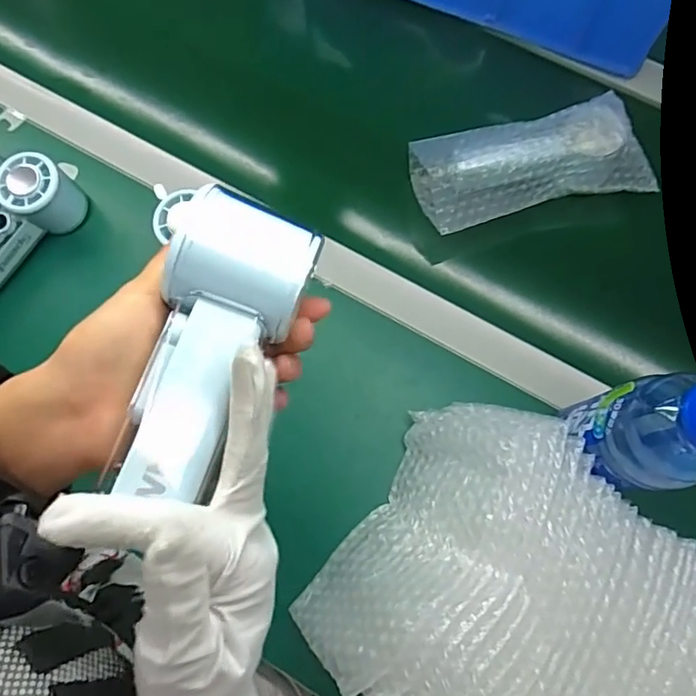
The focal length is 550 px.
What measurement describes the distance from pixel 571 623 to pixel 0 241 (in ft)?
1.784

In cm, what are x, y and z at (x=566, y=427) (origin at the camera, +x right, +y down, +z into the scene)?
(14.4, 5.2, 36.2)

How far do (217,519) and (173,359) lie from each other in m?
0.068

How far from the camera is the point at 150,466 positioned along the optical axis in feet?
0.704

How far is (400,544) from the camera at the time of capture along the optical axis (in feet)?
1.358

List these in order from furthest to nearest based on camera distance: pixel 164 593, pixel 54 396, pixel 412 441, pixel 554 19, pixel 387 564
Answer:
pixel 554 19, pixel 412 441, pixel 387 564, pixel 54 396, pixel 164 593

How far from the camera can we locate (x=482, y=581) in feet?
1.175

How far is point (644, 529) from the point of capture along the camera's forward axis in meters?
0.346

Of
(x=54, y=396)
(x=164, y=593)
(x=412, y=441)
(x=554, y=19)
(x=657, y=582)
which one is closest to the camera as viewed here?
(x=164, y=593)

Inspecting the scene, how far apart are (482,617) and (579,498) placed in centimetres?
9.7

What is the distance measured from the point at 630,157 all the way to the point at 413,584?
409 mm

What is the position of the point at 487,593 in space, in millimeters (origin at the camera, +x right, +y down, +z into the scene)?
(90, 157, 354)

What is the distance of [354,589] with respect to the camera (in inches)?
16.05

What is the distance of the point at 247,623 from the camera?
20.8cm

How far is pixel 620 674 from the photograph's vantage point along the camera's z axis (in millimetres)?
325

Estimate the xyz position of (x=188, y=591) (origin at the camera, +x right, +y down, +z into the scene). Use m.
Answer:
(-0.052, 0.080, 0.181)

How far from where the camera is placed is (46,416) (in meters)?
0.221

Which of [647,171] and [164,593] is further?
[647,171]

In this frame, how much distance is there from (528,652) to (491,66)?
758 mm

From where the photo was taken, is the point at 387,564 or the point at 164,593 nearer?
the point at 164,593

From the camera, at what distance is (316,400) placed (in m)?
0.509

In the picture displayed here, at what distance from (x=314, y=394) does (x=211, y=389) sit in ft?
0.926
